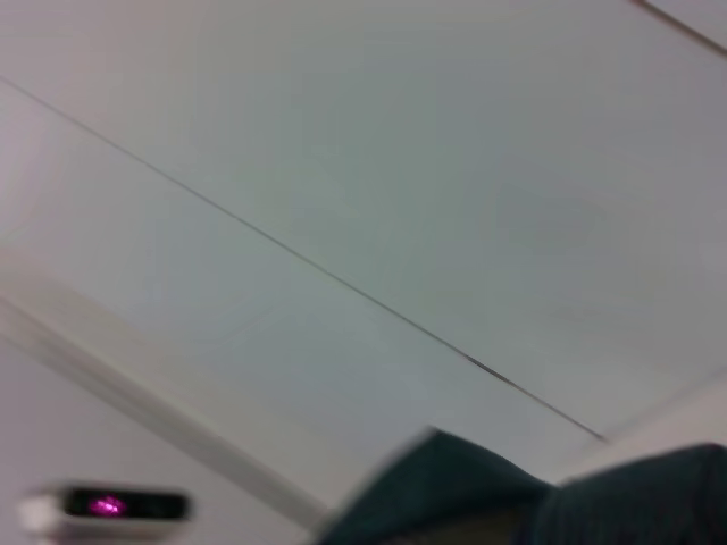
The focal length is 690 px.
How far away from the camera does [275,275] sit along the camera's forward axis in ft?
2.015

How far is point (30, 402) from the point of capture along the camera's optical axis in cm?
105.2

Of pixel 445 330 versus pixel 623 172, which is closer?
pixel 623 172

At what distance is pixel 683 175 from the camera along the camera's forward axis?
0.397 meters

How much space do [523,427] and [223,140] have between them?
35.5 cm

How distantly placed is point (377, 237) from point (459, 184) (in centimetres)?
9.2

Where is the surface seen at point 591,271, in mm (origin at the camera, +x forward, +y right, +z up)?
(466, 148, 2)

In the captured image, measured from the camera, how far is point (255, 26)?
0.432 metres

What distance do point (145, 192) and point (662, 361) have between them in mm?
437

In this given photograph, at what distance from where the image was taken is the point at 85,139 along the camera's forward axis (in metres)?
0.575

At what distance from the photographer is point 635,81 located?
0.373 m

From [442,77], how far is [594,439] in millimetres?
339

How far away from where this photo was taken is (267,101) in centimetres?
47.2

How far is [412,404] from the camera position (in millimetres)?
667

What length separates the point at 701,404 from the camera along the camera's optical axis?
0.501 metres

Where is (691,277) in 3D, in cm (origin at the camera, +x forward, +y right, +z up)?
(43.8, 20.2, -0.2)

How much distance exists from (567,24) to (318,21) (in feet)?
0.472

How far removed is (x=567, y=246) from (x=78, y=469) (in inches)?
33.97

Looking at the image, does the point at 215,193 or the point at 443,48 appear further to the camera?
the point at 215,193

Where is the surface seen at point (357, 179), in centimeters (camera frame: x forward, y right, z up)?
(49.2, -1.0, 6.8)
